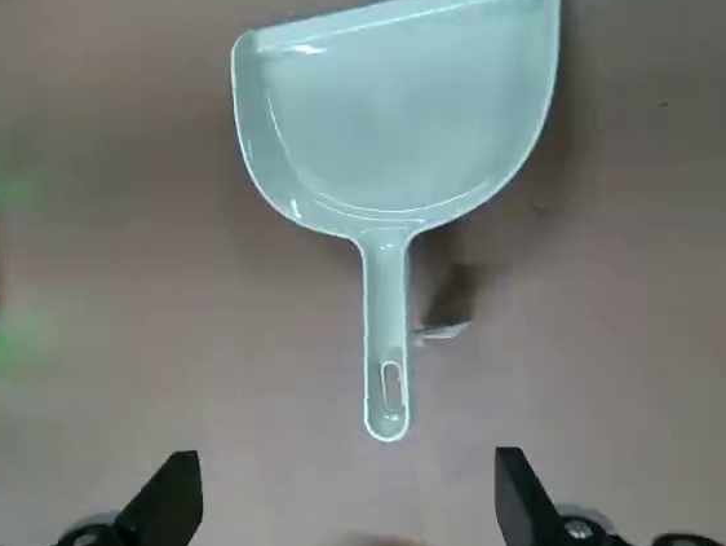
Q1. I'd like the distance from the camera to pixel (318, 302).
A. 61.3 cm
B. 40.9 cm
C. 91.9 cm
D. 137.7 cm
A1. B

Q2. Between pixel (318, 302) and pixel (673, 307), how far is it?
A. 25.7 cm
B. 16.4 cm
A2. A

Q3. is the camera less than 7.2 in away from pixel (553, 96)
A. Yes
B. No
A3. B

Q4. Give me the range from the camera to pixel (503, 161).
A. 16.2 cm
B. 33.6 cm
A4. B

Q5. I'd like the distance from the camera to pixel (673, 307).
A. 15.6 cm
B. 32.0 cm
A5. B

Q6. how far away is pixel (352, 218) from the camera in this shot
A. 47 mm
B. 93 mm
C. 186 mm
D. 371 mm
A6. D

